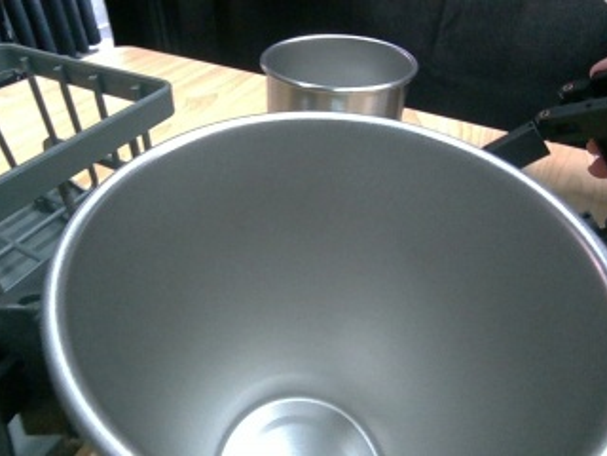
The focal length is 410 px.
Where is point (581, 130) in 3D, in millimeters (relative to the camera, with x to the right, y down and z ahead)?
(150, -53, 233)

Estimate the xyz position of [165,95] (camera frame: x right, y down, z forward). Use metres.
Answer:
(-0.045, -0.043, 0.131)

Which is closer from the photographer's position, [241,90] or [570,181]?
[570,181]

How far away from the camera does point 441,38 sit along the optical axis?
104.5cm

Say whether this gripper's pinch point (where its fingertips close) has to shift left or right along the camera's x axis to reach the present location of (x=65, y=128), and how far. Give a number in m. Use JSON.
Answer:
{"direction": "left", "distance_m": 0.195}

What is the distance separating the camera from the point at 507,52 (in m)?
0.988

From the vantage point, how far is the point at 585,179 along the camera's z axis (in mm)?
278

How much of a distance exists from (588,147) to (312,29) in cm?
111.4

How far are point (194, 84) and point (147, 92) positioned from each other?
27.5 cm

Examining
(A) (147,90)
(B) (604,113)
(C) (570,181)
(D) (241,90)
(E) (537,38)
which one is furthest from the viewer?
(E) (537,38)

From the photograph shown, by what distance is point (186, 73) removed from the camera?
1.350ft

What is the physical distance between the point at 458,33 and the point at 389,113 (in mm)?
974

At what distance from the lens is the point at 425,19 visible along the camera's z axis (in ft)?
3.400

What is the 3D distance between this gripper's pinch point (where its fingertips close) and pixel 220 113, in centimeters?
26.5

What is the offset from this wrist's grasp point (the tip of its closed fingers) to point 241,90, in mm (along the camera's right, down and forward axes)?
(-59, -137, 269)

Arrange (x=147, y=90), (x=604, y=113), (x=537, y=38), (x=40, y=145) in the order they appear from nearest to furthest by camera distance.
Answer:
(x=147, y=90), (x=604, y=113), (x=40, y=145), (x=537, y=38)

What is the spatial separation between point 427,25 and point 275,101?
995mm

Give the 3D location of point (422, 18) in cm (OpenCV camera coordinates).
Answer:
(29.2, -52.0, 104.0)

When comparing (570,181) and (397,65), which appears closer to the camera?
(397,65)

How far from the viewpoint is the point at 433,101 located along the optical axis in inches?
44.93

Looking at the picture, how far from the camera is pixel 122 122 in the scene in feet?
0.386

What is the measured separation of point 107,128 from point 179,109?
0.834 feet

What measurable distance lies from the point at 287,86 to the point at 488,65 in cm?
99.5

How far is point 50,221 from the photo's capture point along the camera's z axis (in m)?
0.175

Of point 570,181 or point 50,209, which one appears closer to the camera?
point 50,209

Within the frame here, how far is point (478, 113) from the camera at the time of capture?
1.096 metres
